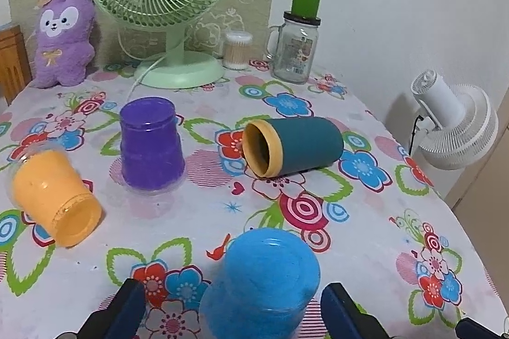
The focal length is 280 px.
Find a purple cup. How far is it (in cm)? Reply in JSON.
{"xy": [152, 155], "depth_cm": 25.4}
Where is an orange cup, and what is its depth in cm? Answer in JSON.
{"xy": [47, 186], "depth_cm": 20.2}
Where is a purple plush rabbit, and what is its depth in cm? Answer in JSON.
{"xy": [65, 51], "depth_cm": 41.3}
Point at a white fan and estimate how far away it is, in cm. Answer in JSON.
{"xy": [461, 111], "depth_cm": 54.0}
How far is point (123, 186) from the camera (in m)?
0.288
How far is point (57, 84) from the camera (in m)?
0.472
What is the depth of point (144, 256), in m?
0.234
